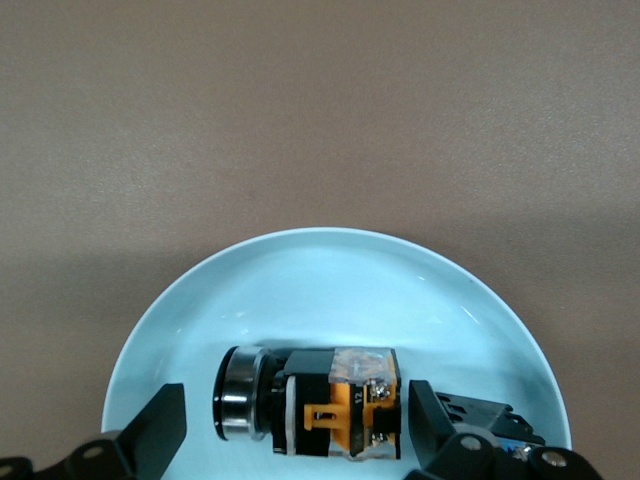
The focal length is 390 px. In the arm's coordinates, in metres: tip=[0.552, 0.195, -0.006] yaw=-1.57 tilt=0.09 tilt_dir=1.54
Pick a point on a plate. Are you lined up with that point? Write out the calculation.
Plate: at (303, 287)
Where the gripper would land: (298, 390)
Error right in the picture ~ 0.003 m
Error up in the picture ~ 0.044 m
Picture right, in the arm's axes = (cos(yaw), sin(yaw)) = (cos(-1.57), sin(-1.57)) = (0.001, -1.000)
Picture up, in the arm's axes = (-sin(yaw), cos(yaw)) = (1.000, 0.001)
Move = error right * picture right + error up * picture up = 0.003 * (0.001, -1.000) + 0.044 * (1.000, 0.001) = (0.044, -0.003) m
New position = tip + move = (0.552, 0.195) + (0.044, -0.003) = (0.596, 0.192) m
Distance to move = sqrt(0.044**2 + (-0.003)**2) = 0.044 m
Lined up (within 0.02 m)? 0.044 >= 0.02, so no
